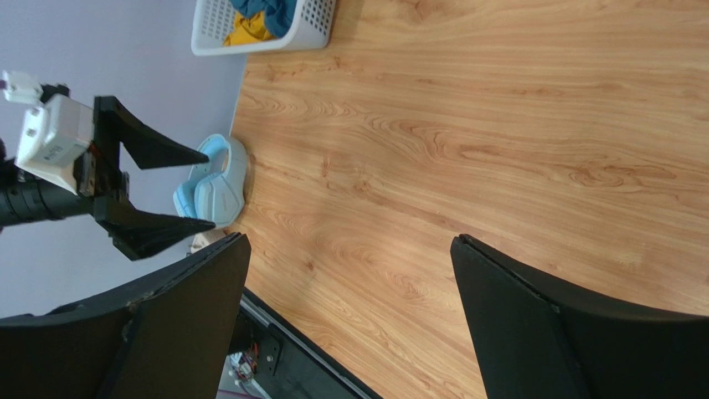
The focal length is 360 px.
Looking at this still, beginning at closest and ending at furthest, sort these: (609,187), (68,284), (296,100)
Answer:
(609,187)
(296,100)
(68,284)

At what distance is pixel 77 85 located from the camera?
65.6 centimetres

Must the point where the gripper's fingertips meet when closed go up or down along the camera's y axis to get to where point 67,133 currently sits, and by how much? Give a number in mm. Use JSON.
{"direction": "up", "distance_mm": 66}

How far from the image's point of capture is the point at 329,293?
0.58 metres

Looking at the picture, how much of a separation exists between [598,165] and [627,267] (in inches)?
4.02

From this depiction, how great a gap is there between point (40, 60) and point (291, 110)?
1.435 feet

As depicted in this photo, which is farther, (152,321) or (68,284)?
(68,284)

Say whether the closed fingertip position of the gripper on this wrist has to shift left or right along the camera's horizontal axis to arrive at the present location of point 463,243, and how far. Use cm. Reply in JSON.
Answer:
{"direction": "right", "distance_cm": 4.4}

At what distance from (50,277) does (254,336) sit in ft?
1.41

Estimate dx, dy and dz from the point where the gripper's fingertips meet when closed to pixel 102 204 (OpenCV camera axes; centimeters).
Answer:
(-20.3, -1.2, 14.2)

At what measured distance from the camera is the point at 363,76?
569 mm

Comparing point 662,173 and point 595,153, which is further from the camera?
point 595,153

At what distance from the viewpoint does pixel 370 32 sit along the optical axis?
566mm

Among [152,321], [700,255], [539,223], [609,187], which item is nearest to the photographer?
[152,321]

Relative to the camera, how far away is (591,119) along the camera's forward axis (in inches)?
14.35

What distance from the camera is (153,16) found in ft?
2.34

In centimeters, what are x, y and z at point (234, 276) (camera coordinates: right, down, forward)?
(-4.4, 3.0, 13.5)

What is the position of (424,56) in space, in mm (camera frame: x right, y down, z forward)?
(104, -198, 499)

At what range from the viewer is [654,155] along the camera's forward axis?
12.99 inches

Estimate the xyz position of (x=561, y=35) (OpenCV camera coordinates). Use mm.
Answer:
(232, -179, 388)

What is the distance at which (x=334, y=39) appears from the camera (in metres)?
0.62

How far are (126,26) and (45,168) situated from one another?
1.798 feet

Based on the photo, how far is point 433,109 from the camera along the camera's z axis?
484 millimetres

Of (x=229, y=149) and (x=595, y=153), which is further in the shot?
(x=229, y=149)

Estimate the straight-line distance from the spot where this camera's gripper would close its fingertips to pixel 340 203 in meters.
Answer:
0.43

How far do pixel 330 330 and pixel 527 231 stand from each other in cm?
33.9

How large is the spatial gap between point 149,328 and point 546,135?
1.372 ft
